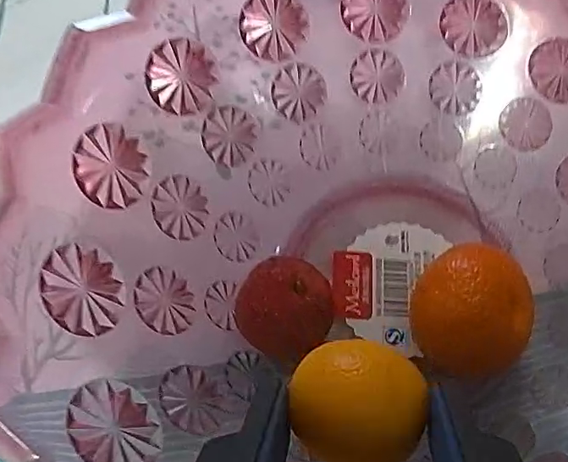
Query: Give me the depth of the pink bowl at <31, 164>. Answer in a sentence.
Result: It's roughly 14.9 cm from the lens.
Query: Tell me if the surface at <118, 71> is farther away than the yellow-orange citrus at <360, 404>. Yes or no?
Result: Yes
Query: Please report the distance between the lens and the surface at <41, 416>. Tell me briefly.
Result: 12.2 cm or so.
